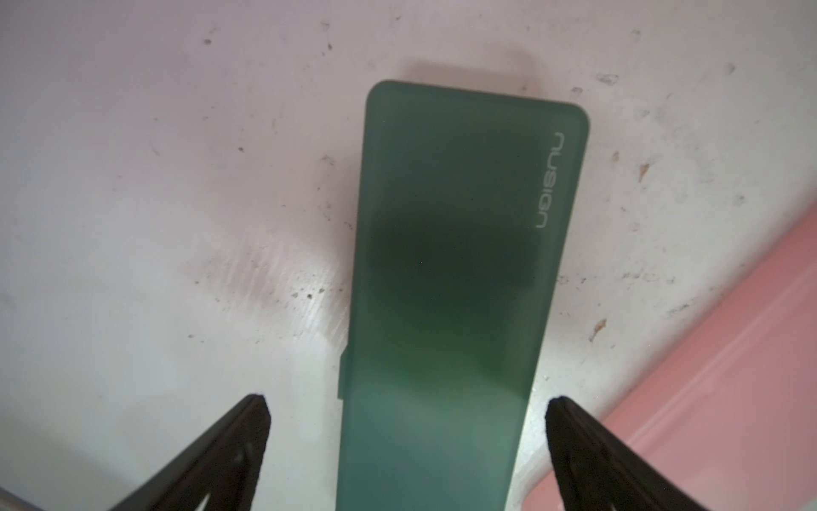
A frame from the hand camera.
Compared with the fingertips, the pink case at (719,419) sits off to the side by 6 inches to the right.
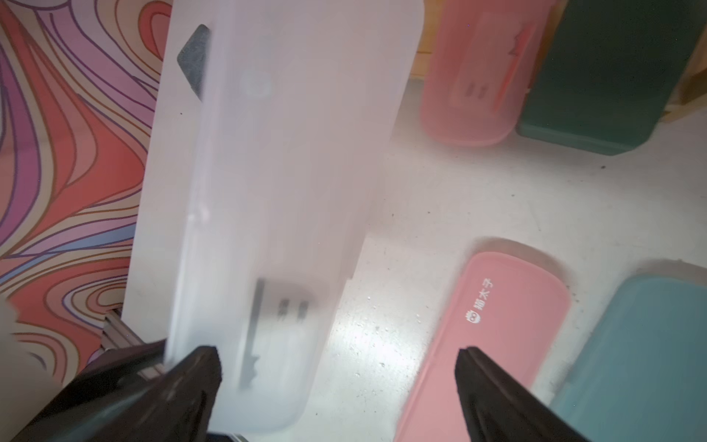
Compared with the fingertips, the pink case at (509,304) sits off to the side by 5 inches to the right.
